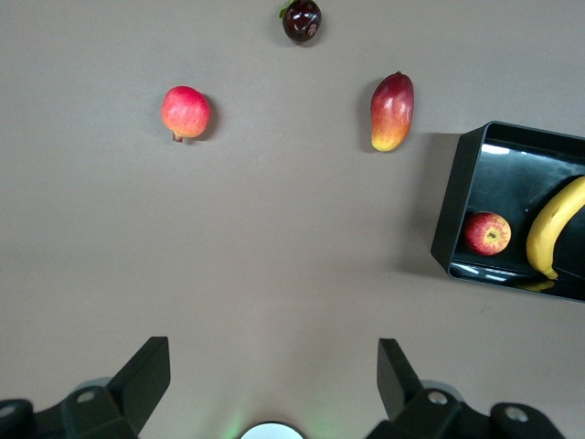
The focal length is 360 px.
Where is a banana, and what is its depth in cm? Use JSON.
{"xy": [556, 225], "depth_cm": 59.4}
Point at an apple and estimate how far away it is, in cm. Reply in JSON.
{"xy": [488, 234], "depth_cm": 57.0}
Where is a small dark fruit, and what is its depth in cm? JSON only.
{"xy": [302, 19], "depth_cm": 53.6}
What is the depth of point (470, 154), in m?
0.548
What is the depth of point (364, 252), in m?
0.646
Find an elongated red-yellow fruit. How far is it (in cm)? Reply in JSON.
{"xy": [392, 112], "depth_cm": 54.7}
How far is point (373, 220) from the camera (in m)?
0.636
